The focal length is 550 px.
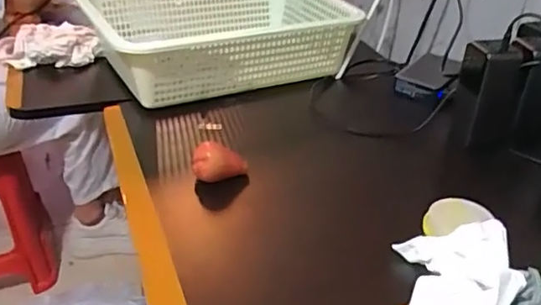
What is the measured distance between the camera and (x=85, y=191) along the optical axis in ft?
4.767

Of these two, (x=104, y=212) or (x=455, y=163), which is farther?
(x=104, y=212)

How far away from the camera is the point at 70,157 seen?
135.1 centimetres

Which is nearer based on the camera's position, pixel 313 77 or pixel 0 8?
pixel 313 77

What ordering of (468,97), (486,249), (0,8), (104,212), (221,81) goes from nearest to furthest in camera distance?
(486,249), (468,97), (221,81), (0,8), (104,212)

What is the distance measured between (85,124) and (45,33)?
0.431 meters

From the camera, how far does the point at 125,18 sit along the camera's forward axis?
91.8 centimetres

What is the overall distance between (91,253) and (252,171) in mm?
1069

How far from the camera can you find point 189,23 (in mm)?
957

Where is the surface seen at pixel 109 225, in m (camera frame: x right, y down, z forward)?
(-0.446, 0.203, 1.541)

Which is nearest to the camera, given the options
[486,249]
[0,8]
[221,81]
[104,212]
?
[486,249]

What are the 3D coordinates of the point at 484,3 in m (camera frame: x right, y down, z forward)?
(0.325, -0.226, 0.819)

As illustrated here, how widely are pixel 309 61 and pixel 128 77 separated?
0.852 feet

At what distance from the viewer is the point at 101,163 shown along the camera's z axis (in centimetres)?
143.2

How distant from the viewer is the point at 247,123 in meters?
0.760

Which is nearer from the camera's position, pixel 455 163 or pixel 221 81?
pixel 455 163

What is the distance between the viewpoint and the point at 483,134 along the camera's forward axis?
67.3cm

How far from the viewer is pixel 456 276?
47.8 centimetres

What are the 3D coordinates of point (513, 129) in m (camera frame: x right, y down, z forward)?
(0.305, -0.029, 0.671)

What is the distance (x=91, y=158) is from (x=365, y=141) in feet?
2.868

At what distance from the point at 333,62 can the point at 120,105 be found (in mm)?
320

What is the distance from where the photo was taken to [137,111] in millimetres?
755

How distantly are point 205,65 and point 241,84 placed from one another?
0.063 metres
